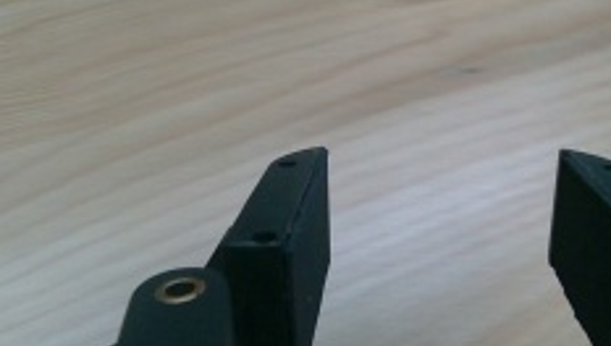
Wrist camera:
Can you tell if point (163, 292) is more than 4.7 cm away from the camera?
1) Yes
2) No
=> 1
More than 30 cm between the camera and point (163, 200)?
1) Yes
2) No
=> 2
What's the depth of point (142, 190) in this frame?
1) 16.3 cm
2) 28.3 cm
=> 1
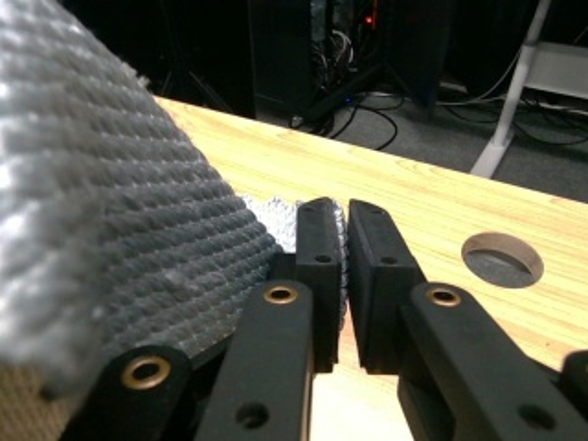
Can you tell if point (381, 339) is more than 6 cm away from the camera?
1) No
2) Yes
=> 2
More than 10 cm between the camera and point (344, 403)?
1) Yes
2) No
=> 1
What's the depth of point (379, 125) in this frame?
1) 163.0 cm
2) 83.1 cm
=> 1
